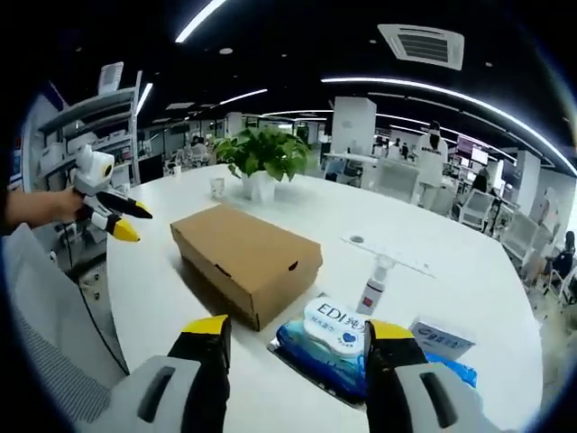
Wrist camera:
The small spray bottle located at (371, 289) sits 245 mm from the camera.
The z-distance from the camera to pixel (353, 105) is 4412 mm.
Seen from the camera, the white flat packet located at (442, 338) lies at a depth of 183 mm.
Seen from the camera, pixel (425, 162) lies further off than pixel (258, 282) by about 1837 mm.
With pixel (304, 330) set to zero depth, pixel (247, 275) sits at 37 mm.
